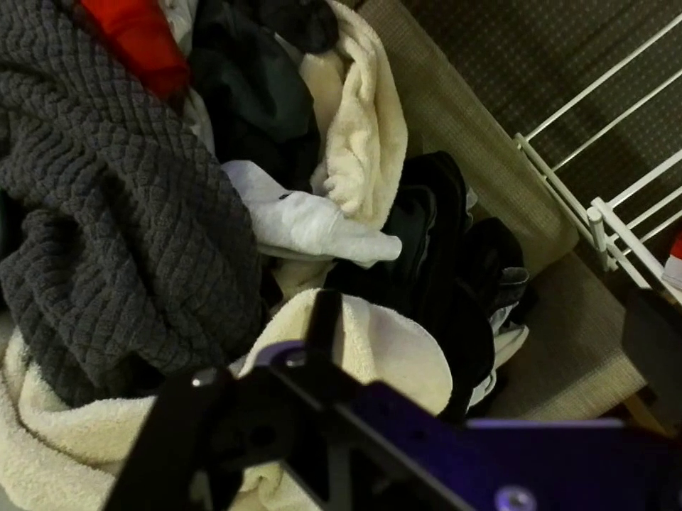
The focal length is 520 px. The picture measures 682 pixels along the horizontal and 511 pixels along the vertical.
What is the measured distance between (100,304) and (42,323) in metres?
0.053

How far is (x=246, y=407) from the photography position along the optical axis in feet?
0.368

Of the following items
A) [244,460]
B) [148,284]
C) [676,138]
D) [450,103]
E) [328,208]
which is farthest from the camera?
[676,138]

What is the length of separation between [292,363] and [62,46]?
1.678 feet

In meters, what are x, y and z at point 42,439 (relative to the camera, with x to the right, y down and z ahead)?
(-0.233, 0.145, 0.432)

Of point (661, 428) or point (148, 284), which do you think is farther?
point (661, 428)

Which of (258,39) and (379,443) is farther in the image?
(258,39)

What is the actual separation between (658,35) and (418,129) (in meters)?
0.690

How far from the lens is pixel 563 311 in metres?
0.864

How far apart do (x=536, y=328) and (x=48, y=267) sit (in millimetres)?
734

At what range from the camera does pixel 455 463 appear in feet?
0.247

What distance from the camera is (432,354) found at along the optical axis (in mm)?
503

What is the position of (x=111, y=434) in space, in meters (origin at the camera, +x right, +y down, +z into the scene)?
(-0.184, 0.146, 0.440)

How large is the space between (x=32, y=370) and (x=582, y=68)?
1228 millimetres

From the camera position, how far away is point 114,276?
431mm

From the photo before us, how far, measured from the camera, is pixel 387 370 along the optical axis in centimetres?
48.1

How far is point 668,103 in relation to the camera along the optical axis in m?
1.180

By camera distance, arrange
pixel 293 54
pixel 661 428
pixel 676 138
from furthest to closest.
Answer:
pixel 676 138 > pixel 661 428 > pixel 293 54

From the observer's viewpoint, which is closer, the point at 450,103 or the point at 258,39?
the point at 258,39

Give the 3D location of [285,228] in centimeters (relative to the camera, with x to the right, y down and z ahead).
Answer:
(-5.6, -2.8, 54.1)

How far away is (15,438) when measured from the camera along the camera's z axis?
0.424 metres

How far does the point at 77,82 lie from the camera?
507 millimetres

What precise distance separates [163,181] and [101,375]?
172mm
